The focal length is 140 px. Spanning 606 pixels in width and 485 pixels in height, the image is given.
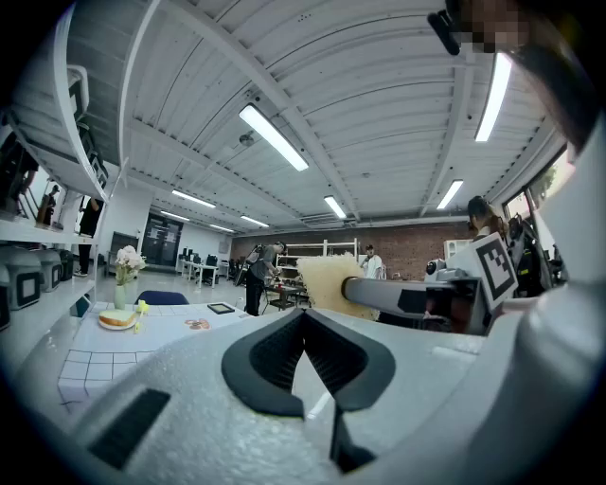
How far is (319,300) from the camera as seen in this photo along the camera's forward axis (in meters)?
0.138

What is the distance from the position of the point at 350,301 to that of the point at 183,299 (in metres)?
1.042

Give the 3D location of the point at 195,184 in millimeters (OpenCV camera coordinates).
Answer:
(-2858, -1456, 3144)

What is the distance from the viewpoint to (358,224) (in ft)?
14.820

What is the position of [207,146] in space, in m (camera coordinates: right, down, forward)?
(-1.689, -1.647, 1.999)

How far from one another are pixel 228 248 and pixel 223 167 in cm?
342.9

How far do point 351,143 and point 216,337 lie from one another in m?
2.542

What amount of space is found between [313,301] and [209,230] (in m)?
5.992

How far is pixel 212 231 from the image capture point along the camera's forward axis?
4.966 meters

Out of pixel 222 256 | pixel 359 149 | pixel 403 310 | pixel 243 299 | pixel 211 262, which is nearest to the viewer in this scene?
pixel 403 310

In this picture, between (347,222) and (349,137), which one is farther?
(347,222)

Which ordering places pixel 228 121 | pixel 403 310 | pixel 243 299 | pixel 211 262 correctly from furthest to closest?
1. pixel 211 262
2. pixel 243 299
3. pixel 228 121
4. pixel 403 310

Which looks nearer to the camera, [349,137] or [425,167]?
[349,137]

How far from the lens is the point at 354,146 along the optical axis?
1.967m

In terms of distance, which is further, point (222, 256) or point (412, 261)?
point (222, 256)

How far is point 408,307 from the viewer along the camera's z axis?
9.6cm

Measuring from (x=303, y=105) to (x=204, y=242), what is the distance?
17.319 ft

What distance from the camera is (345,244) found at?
14.778 ft

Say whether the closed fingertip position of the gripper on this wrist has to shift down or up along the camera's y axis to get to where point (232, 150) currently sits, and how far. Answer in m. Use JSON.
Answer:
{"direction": "up", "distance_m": 1.370}

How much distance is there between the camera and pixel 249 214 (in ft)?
15.806

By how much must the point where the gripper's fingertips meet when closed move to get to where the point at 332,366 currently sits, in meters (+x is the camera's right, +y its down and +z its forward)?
(0.011, 0.028, -0.038)

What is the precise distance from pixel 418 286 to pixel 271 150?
8.848 feet

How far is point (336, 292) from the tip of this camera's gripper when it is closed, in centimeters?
4.0

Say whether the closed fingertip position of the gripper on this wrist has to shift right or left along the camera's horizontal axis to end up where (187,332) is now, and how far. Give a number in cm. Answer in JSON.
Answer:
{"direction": "left", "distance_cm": 46.1}

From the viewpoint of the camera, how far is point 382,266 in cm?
297.2

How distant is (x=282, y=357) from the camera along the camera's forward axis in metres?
0.077

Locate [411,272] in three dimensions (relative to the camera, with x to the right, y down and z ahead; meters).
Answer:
(3.235, 1.002, 3.613)
